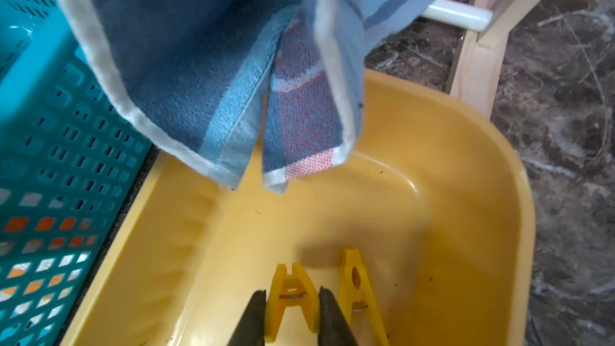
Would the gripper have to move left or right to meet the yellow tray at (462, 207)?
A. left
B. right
B

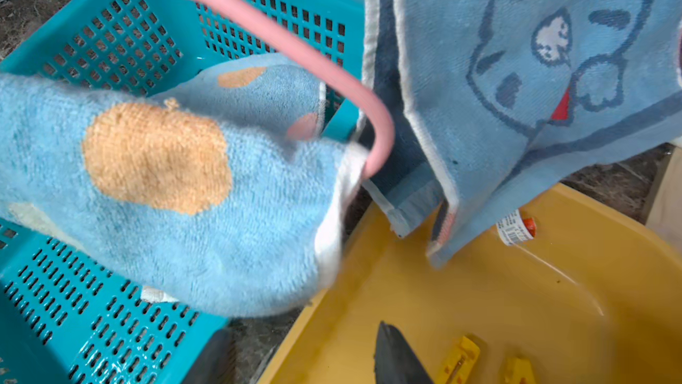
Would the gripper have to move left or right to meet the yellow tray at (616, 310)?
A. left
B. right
B

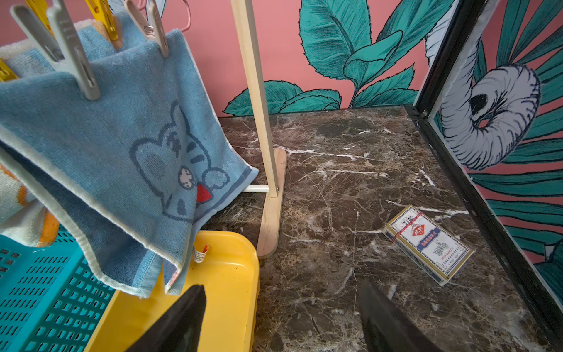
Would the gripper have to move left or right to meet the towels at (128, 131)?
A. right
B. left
B

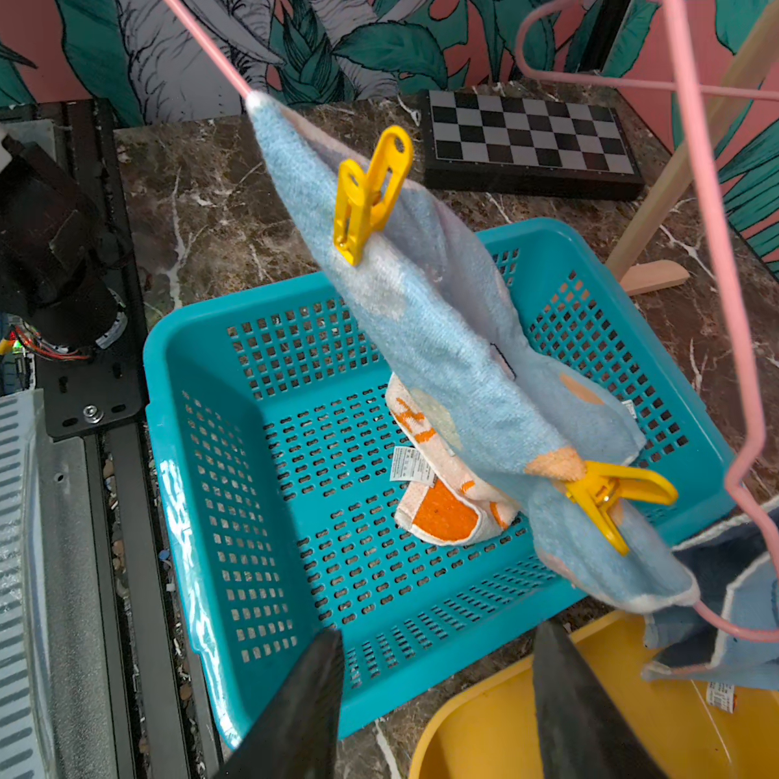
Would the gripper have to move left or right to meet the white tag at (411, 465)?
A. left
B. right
A

